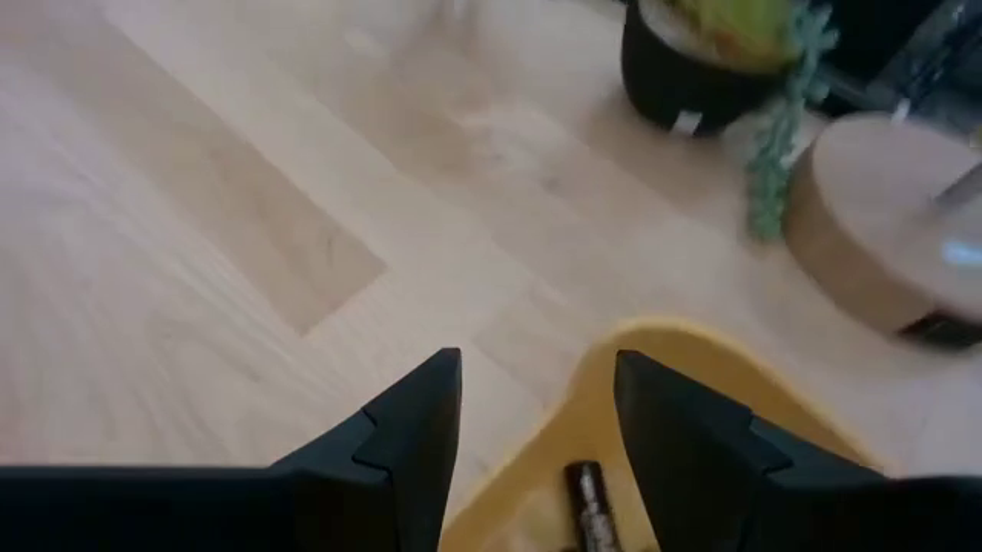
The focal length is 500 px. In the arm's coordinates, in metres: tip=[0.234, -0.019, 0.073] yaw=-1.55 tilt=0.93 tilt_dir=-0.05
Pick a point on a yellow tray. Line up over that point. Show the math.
Yellow tray: pixel (513, 520)
Where the gripper would land: (498, 456)
Offset right in the picture ≈ 0.005 m
Offset up in the picture ≈ -0.022 m
Picture right, in the arm's axes = (cos(yaw), sin(yaw)) = (cos(-1.55), sin(-1.55)) = (0.021, -1.000)
Picture up, in the arm's axes = (-sin(yaw), cos(yaw)) = (1.000, 0.021)
Move = offset right × picture right + offset up × picture up = 0.005 × (0.021, -1.000) + (-0.022) × (1.000, 0.021) = (-0.022, -0.005) m
Goal = tip + move = (0.234, -0.019) + (-0.022, -0.005) = (0.212, -0.024) m
Length of the move = √((-0.022)² + (-0.005)²) = 0.023 m
Lined up already (within 0.02 m)? 0.023 ≥ 0.02, so no
